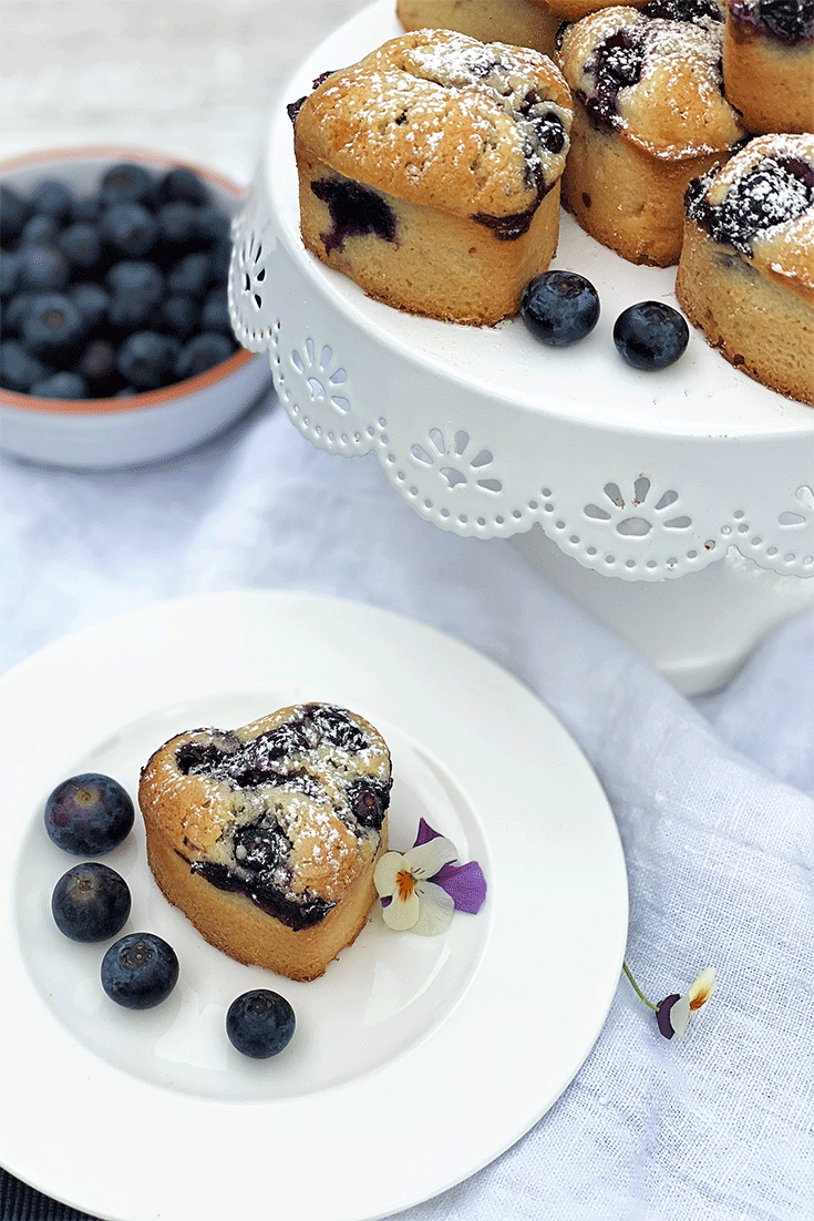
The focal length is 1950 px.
> The heart-shaped muffin located at (271, 833) — how wide is it in reality?
The true width of the heart-shaped muffin located at (271, 833) is 0.051 m.
> For my lab report, what is the width of the purple pansy flower located at (428, 884)?
Edge to edge, the purple pansy flower located at (428, 884) spans 0.024 m.
> Edge to edge, how wide is the fresh blueberry located at (88, 814)?
In reality, the fresh blueberry located at (88, 814) is 0.019 m wide.
